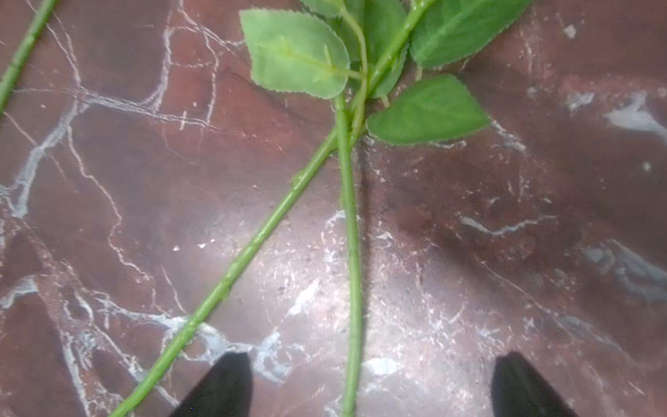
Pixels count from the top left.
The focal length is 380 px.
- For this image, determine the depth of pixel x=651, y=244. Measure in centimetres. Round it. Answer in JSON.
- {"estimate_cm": 14}
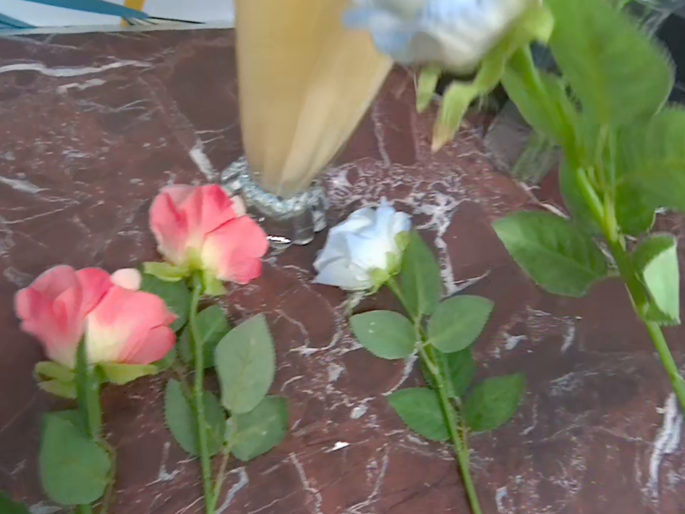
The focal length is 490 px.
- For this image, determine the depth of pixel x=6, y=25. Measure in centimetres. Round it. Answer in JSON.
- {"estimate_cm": 46}
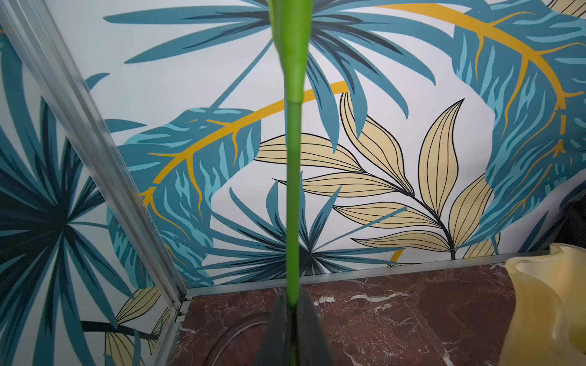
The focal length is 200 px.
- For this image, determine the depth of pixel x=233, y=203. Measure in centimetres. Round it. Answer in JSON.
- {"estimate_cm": 39}
